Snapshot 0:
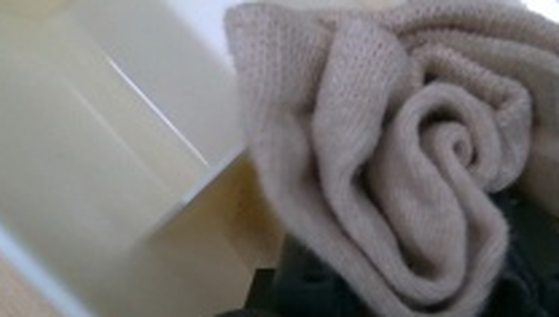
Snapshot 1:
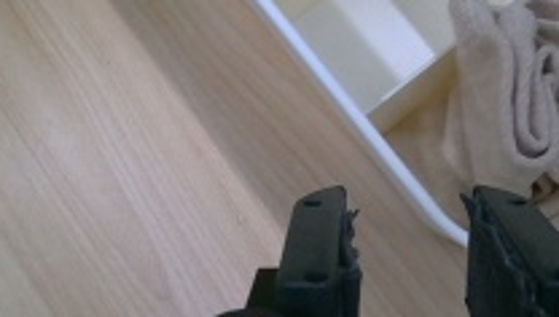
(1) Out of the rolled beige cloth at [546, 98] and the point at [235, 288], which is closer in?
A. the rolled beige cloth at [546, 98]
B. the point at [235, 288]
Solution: A
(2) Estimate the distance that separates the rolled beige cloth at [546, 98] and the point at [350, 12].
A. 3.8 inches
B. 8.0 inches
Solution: A
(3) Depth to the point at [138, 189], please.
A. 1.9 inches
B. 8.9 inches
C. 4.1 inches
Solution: B
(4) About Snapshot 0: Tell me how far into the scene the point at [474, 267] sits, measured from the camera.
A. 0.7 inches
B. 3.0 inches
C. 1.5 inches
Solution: B
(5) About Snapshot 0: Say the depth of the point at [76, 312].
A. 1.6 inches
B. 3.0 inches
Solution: B
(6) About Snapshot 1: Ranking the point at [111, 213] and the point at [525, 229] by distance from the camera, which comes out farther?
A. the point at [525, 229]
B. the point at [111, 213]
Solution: B
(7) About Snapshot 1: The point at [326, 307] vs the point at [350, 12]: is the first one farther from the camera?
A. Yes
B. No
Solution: B
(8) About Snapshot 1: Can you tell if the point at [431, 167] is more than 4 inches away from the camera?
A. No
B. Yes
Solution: B
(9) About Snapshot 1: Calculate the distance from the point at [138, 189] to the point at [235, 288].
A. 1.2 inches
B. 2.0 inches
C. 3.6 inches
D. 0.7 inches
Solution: B
